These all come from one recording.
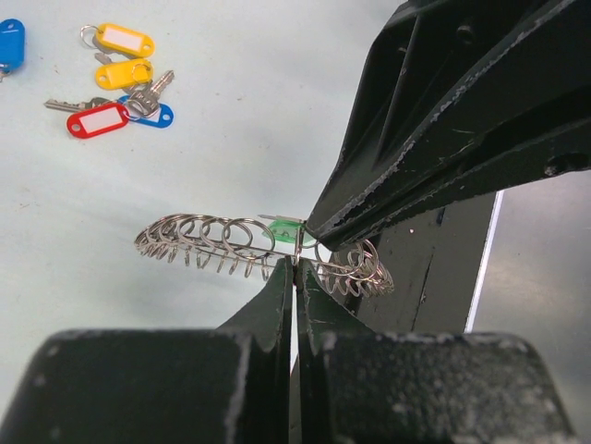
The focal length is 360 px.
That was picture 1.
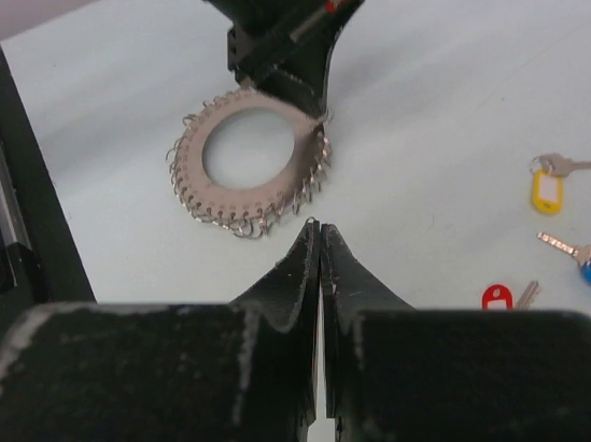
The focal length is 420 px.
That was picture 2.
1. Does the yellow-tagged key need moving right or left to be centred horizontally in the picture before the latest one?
right
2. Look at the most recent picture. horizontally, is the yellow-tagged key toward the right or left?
right
